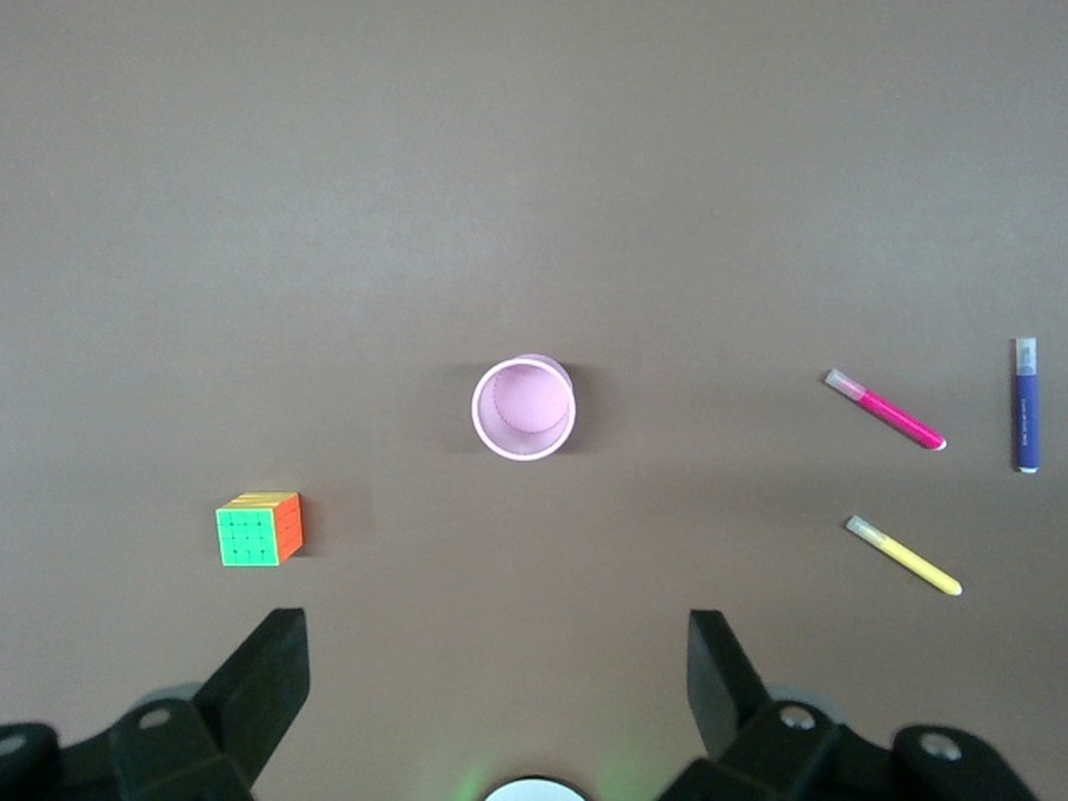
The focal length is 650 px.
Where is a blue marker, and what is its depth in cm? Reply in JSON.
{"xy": [1025, 346], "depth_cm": 60.9}
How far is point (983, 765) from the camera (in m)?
0.09
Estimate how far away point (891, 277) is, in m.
0.61
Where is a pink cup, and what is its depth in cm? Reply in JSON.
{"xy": [524, 399], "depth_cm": 65.3}
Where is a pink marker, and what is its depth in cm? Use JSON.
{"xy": [880, 408], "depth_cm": 62.3}
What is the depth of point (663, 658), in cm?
68.9
